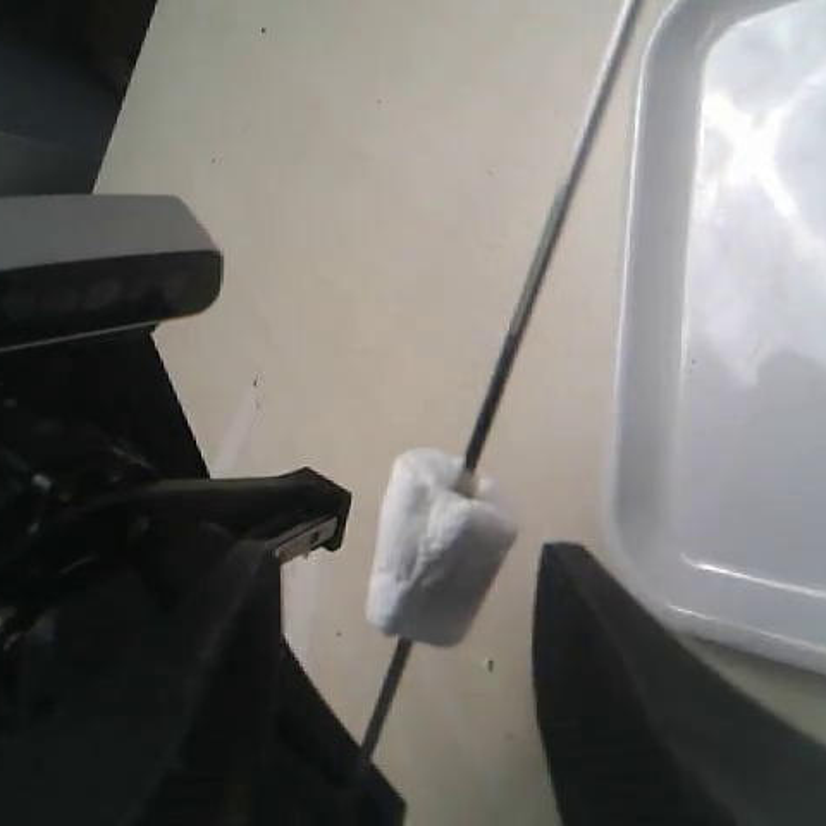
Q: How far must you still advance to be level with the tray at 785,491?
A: 9.9 centimeters
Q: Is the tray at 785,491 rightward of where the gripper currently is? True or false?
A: true
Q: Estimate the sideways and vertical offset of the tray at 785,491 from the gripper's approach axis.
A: right by 10.0 centimeters, then down by 3.5 centimeters
